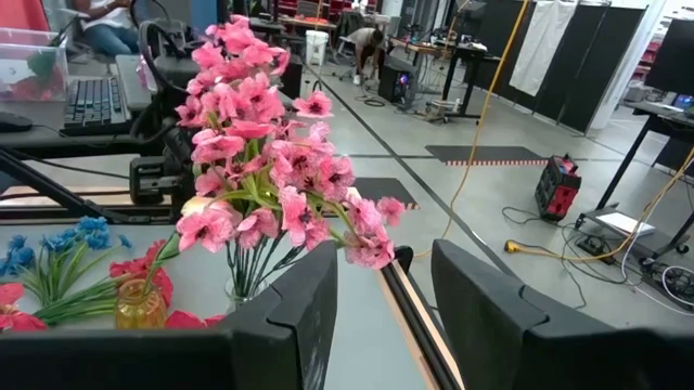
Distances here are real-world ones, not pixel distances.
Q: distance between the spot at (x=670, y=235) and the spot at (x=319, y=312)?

Roughly 367.7 centimetres.

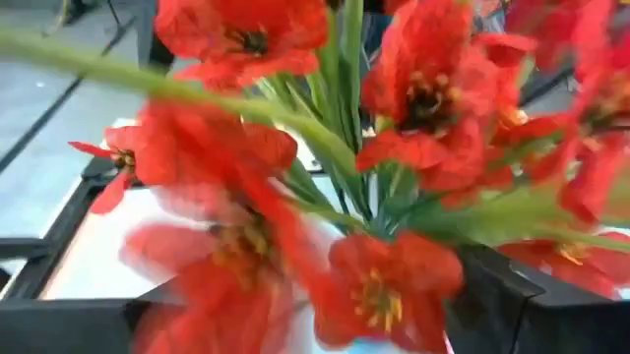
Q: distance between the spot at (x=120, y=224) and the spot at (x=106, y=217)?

Roughly 2.6 centimetres.

